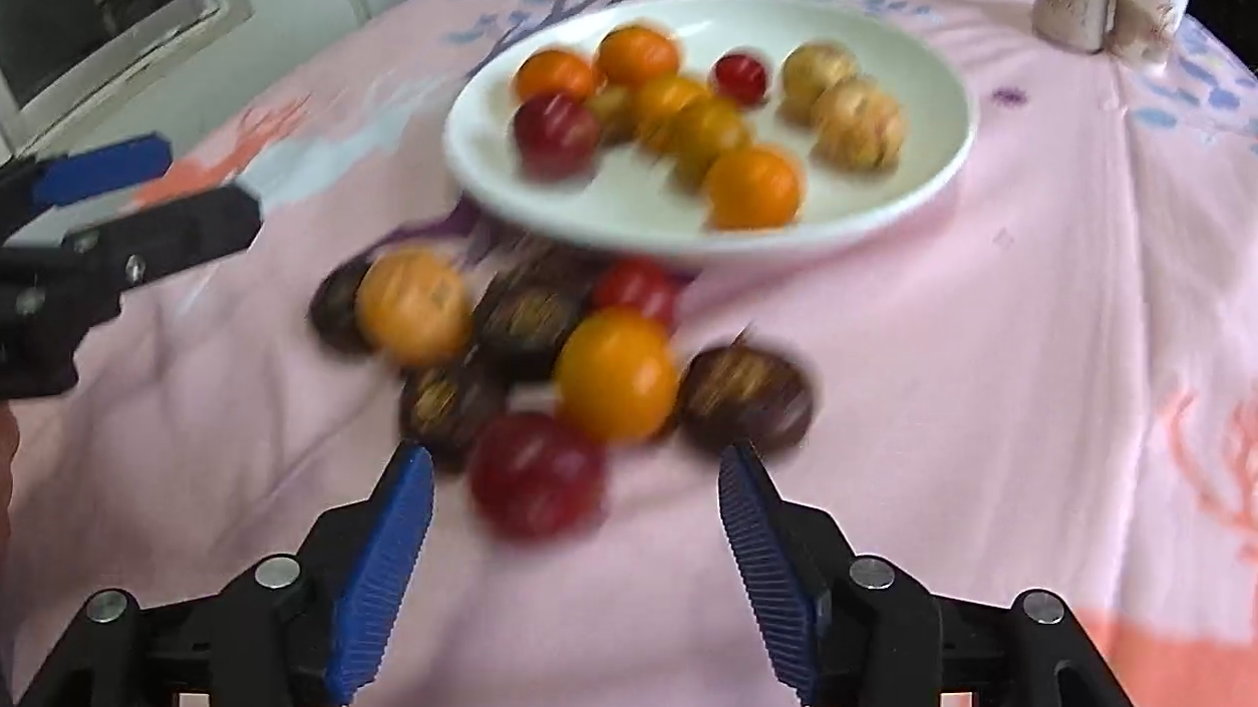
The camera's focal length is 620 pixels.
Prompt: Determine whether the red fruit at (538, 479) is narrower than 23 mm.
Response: no

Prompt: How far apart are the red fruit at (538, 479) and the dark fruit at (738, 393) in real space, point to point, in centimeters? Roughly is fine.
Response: 6

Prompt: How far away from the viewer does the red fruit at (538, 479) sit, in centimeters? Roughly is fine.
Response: 15

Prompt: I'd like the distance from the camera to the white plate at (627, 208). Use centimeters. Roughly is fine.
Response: 26

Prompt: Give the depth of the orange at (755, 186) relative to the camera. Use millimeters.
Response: 211

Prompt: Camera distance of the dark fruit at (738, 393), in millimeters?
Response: 169

